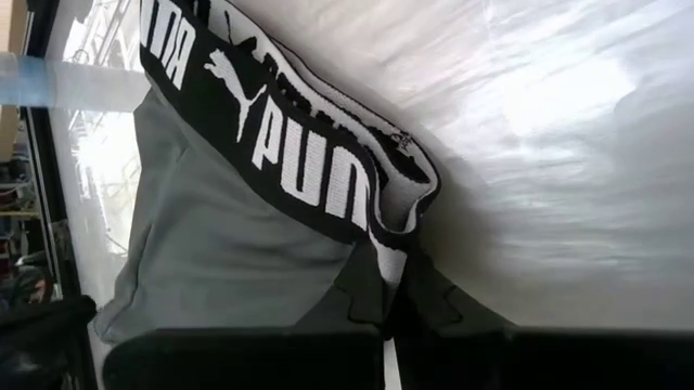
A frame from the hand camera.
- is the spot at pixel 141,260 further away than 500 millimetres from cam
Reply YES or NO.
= NO
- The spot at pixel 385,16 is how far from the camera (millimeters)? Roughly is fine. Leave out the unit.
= 107
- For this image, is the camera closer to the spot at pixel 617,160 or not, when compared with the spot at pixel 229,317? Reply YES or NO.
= YES
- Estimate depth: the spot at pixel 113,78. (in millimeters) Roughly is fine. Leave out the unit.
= 267
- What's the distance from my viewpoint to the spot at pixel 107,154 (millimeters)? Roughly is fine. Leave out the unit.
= 301
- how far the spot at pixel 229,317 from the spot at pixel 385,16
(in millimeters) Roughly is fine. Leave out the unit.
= 154
